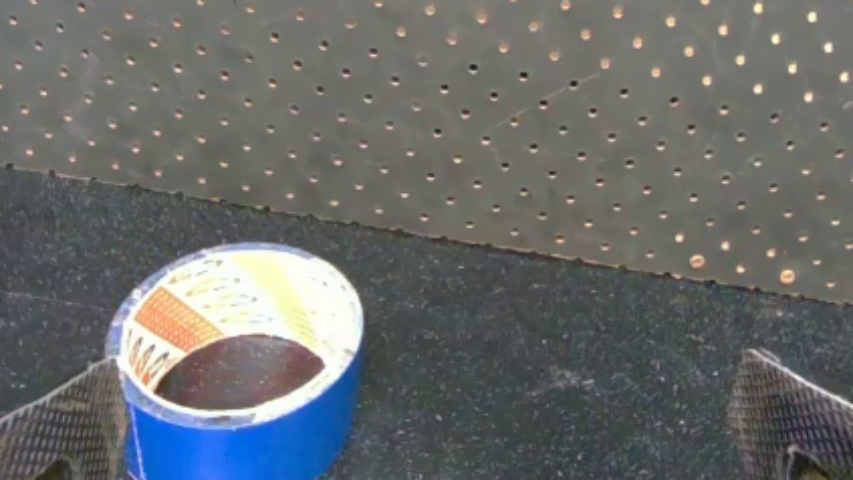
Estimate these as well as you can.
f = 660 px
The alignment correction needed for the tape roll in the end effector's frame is 0.069 m left and 0.112 m down.
